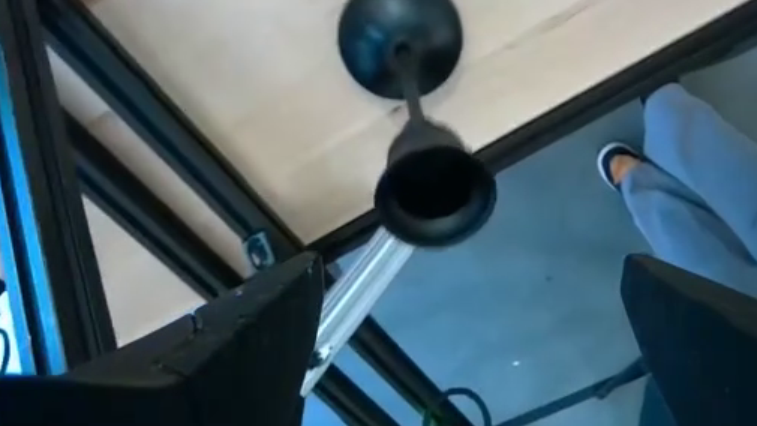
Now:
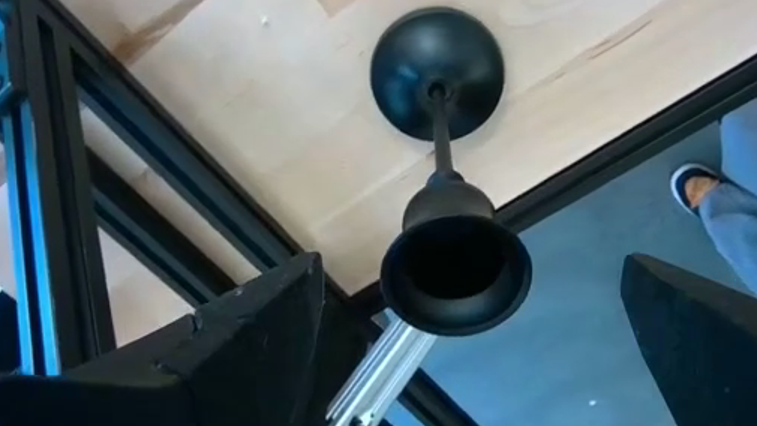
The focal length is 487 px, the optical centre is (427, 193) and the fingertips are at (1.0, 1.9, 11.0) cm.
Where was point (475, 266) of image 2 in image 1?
[448, 192]
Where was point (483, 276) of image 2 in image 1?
[455, 200]
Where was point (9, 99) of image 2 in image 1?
out of view
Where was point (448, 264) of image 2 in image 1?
[428, 189]
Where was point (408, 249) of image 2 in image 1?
[394, 178]
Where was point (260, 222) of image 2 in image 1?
[223, 172]
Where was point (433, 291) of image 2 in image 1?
[415, 212]
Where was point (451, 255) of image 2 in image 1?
[431, 181]
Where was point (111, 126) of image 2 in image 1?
[72, 65]
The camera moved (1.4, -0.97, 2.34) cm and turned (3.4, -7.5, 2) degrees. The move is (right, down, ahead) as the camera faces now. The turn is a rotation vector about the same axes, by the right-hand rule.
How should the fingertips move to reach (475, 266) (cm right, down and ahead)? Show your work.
Match in image 1: (448, 192)
Lens distortion: small
Without the rotation = (448, 192) rotated by (-3.4, 7.5, -2) degrees = (513, 219)
Parallax in y = 219 - 266 = -47 px
Pixels from centre = 219 - 193 = 26 px
Depth = (focal length · move down - pixels from centre · move ahead) / parallax = (487 · (-0.97) - 26 · 2.34) / (-47) = (-472.39 - 60.84) / (-47) = -533.23 / (-47) = 11.3 cm
Right of the camera = (x - centre x) · depth / focal length = (475 - 427) · 11.3 / 487 = 1.1 cm
Down from the camera = (y - centre y) · depth / focal length = (266 - 193) · 11.3 / 487 = 1.7 cm
From the fingertips = (right, down, depth) - fingertips = (1.1, 1.7, 11.3) - (1.0, 1.9, 11.0) = (0.1, -0.2, 0.3) cm
Would closing now pinch that exact spot? yes
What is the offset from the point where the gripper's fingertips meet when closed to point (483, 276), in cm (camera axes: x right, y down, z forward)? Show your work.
Match in image 1: (455, 200)
Lens distortion: small
Without the rotation = (455, 200) rotated by (-3.4, 7.5, -2) degrees = (521, 227)
Parallax in y = 227 - 276 = -49 px
Pixels from centre = 227 - 193 = 34 px
Depth = (focal length · move down - pixels from centre · move ahead) / parallax = (487 · (-0.97) - 34 · 2.34) / (-49) = (-472.39 - 79.56) / (-49) = -551.95 / (-49) = 11.3 cm
Right of the camera = (x - centre x) · depth / focal length = (483 - 427) · 11.3 / 487 = 1.3 cm
Down from the camera = (y - centre y) · depth / focal length = (276 - 193) · 11.3 / 487 = 1.9 cm
From the fingertips = (right, down, depth) - fingertips = (1.3, 1.9, 11.3) - (1.0, 1.9, 11.0) = (0.3, 0.0, 0.3) cm
Would closing now pinch that exact spot? yes
